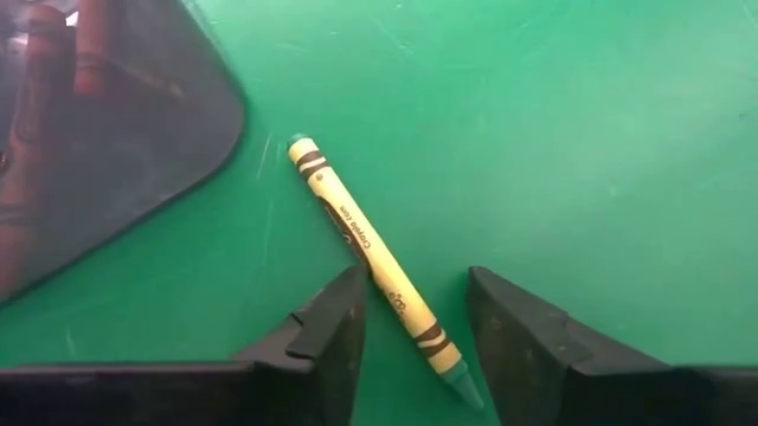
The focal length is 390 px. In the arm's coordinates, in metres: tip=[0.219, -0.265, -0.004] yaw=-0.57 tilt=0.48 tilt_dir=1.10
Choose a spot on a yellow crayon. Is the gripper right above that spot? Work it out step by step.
Yellow crayon: pixel (368, 256)
Spot straight below the gripper: (417, 283)
Offset right in the picture ~ -0.014 m
Offset up in the picture ~ 0.007 m
Picture right, in the arm's axes = (cos(yaw), sin(yaw)) = (cos(-0.57), sin(-0.57)) = (0.842, -0.540)
Picture up, in the arm's axes = (-sin(yaw), cos(yaw)) = (0.540, 0.842)
Move = offset right * picture right + offset up * picture up = -0.014 * (0.842, -0.540) + 0.007 * (0.540, 0.842) = (-0.008, 0.013) m
Target = tip + move = (0.219, -0.265) + (-0.008, 0.013) = (0.211, -0.252) m
Length of the move = sqrt((-0.008)**2 + 0.013**2) = 0.015 m
Lined up (within 0.02 m)? 0.015 < 0.02, so yes
